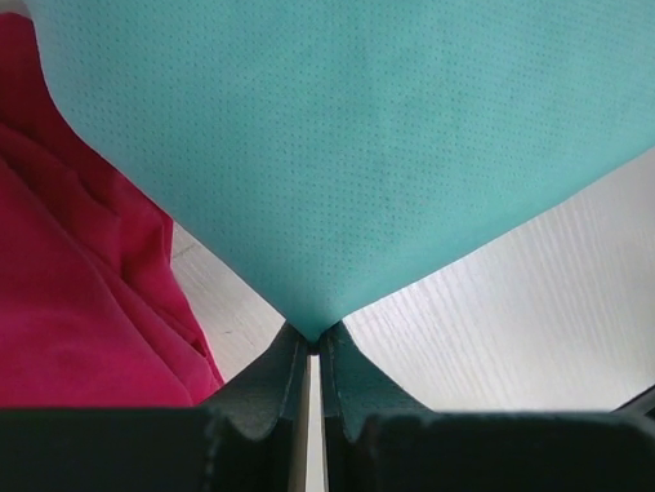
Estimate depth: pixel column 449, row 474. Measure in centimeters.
around 3.0 cm
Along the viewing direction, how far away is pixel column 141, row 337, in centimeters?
around 15.3 cm
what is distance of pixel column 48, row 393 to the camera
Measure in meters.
around 0.146 m
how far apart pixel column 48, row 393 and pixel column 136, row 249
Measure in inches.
around 2.1 in
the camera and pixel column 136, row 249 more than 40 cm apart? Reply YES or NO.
NO
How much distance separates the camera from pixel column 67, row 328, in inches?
around 5.3 in
